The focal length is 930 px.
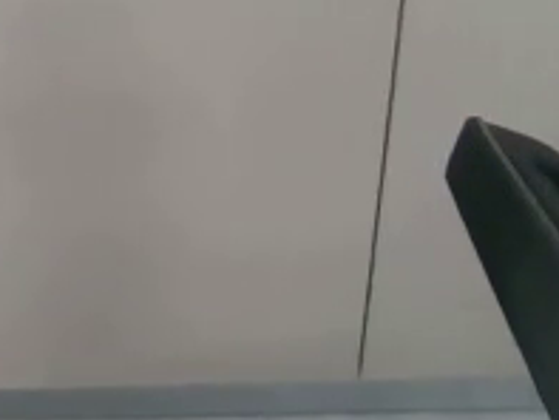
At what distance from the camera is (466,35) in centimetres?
63.4

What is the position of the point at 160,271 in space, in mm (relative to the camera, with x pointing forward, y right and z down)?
(727, -97, 49)

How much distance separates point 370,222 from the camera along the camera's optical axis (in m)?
0.73

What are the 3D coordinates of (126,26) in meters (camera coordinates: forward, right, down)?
(0.586, -0.100, -0.118)

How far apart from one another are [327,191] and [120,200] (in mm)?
152

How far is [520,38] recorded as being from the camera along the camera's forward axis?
643 millimetres

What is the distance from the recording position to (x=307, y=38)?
2.017 ft

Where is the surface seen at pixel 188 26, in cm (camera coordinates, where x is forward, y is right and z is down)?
(59.4, -6.1, -11.8)

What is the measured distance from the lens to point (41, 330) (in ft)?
2.46

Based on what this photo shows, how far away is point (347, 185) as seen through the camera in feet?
2.30

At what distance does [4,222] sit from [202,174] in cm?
15.4

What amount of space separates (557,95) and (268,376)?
1.083 feet

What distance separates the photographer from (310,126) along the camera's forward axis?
66.2 centimetres

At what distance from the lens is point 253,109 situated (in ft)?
2.11

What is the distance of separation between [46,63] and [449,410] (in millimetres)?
549

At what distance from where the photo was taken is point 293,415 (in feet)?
3.05

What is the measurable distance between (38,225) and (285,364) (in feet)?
0.86
